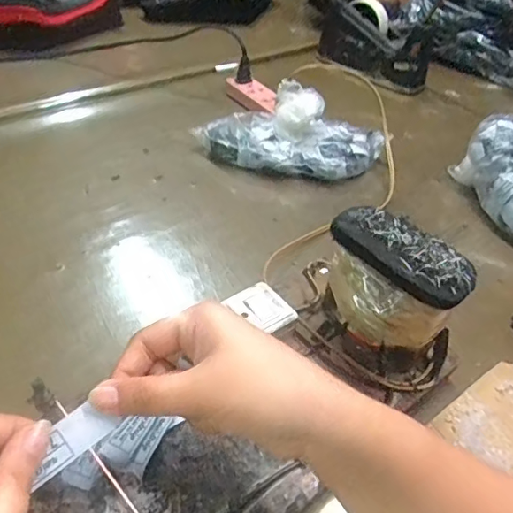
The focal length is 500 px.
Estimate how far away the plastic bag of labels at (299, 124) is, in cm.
62.6
